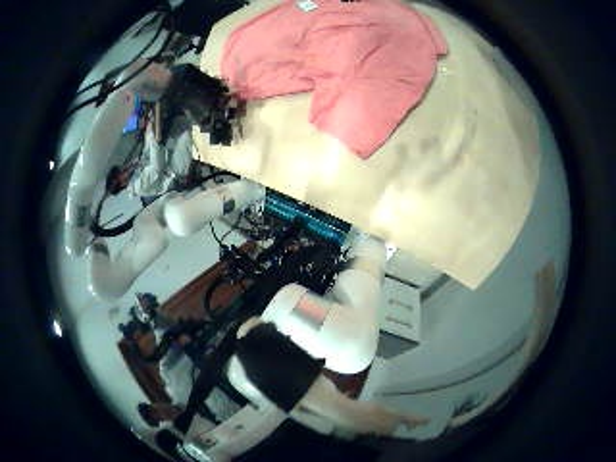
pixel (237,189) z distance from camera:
44 cm
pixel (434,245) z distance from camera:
26 cm
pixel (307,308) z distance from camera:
18 cm
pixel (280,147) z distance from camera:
35 cm
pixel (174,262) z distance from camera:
133 cm
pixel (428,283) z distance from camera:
97 cm
